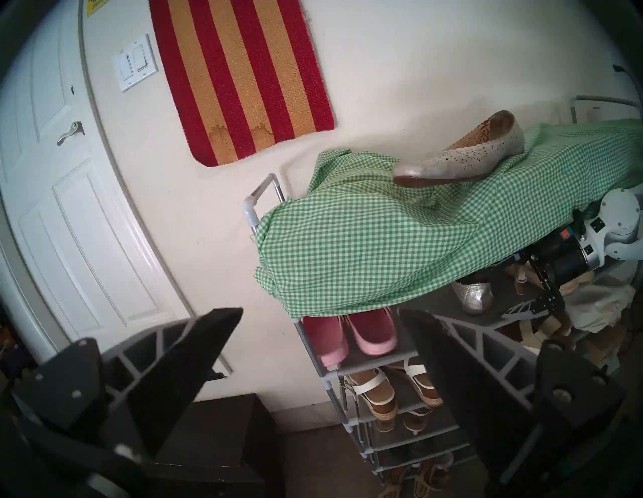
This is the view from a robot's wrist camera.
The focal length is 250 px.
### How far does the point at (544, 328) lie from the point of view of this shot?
0.458 m

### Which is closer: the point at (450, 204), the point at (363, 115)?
the point at (450, 204)

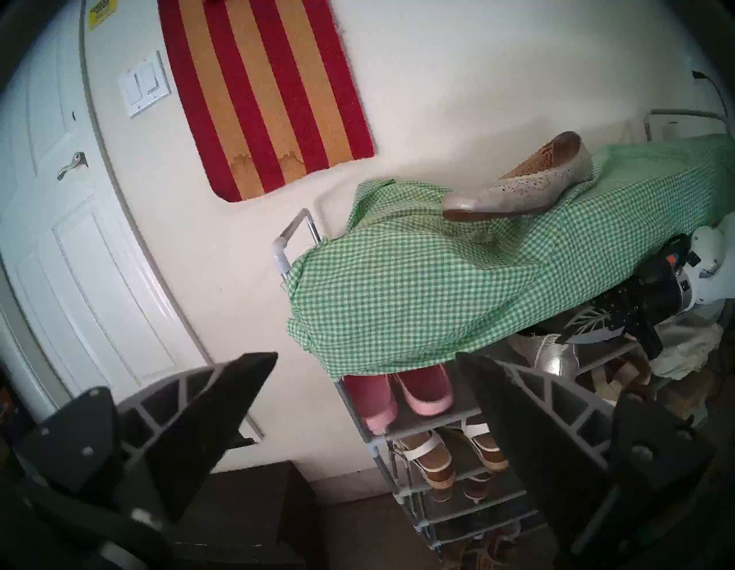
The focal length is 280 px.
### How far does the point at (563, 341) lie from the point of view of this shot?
0.339 m

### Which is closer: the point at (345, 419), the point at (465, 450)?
the point at (465, 450)

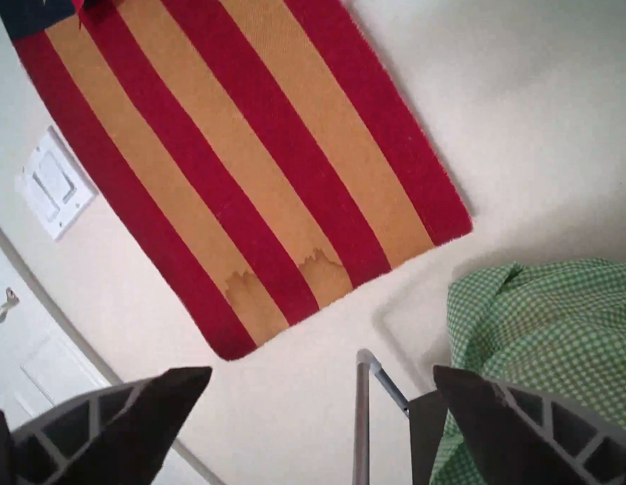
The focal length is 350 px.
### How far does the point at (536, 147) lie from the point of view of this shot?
0.330 m

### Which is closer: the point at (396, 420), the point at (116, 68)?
the point at (116, 68)

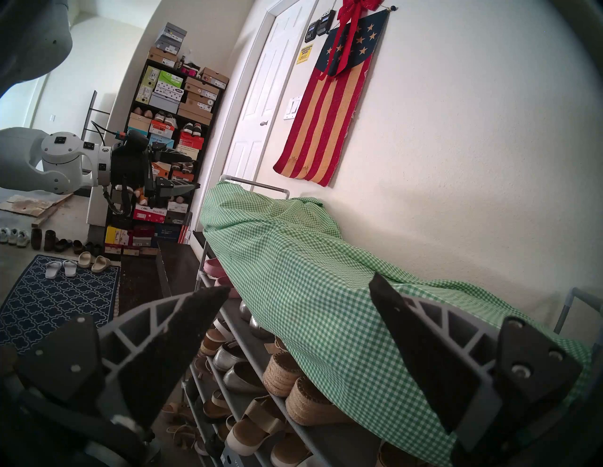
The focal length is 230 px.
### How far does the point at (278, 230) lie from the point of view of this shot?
0.409 m

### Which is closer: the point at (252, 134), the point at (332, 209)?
the point at (332, 209)

